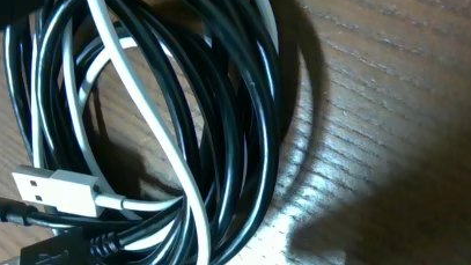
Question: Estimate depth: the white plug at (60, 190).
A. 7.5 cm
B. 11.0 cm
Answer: B

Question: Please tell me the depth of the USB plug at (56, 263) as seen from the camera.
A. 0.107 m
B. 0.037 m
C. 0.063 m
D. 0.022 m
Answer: A

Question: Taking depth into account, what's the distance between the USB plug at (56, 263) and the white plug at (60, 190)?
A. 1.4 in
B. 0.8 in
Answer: B

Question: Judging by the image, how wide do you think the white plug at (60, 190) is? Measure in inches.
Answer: 0.4 in

